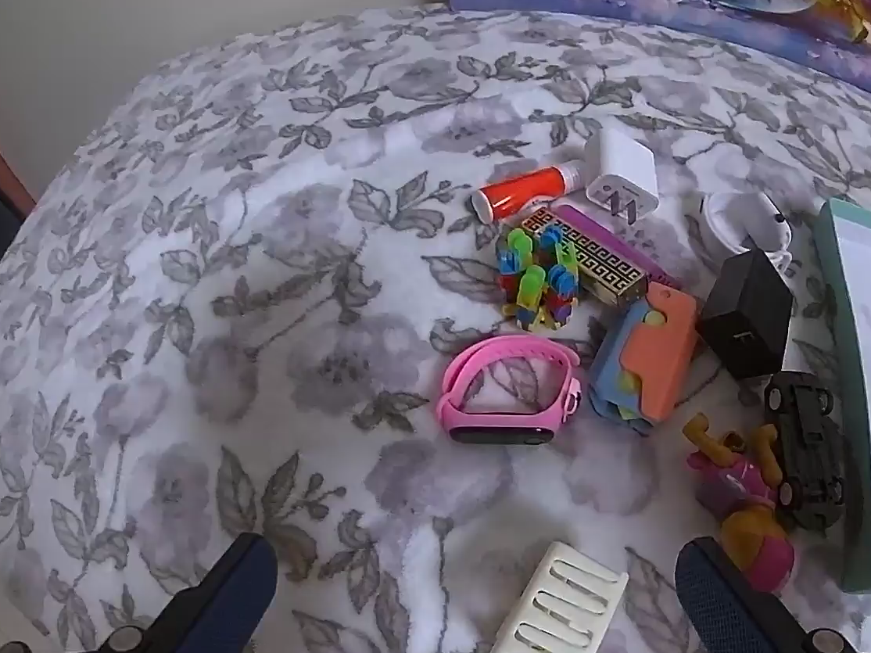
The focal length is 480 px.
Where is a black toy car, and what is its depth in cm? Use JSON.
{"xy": [796, 397], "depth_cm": 18.1}
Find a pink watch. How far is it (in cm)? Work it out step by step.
Pixel: (483, 429)
Edges: (442, 388), (580, 390)
Size in the image = √((580 - 442)² + (390 - 388)²) = 138 px
True size ≈ 6.1 cm
Depth = focal length × true size / size in the image = 480 × 6.1 / 138 = 21.2 cm
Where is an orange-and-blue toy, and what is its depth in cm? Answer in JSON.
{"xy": [639, 369], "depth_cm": 20.1}
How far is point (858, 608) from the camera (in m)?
0.159
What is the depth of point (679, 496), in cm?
19.6
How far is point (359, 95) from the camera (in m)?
0.343
